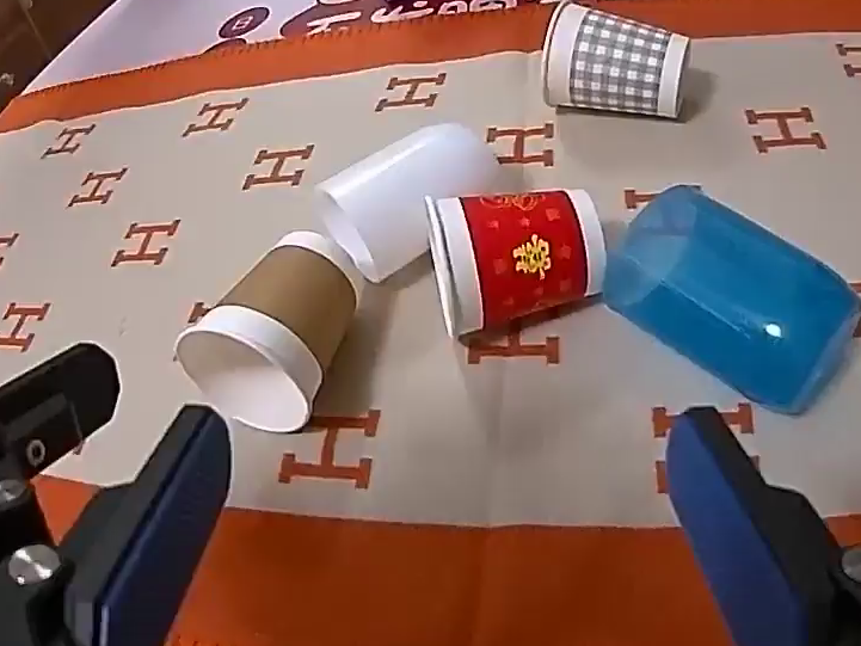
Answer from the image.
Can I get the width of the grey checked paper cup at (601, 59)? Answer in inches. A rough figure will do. Roughly 2 inches.
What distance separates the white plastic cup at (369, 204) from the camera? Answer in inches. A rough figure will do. Maybe 15 inches.
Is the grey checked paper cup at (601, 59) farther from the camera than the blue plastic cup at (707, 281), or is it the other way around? The grey checked paper cup is the more distant one.
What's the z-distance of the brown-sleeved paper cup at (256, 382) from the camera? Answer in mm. The camera is 358 millimetres from the brown-sleeved paper cup at (256, 382).
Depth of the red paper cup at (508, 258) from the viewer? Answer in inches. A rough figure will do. The red paper cup at (508, 258) sits about 13 inches away.
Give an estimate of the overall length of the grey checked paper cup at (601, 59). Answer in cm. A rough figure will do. About 9 centimetres.
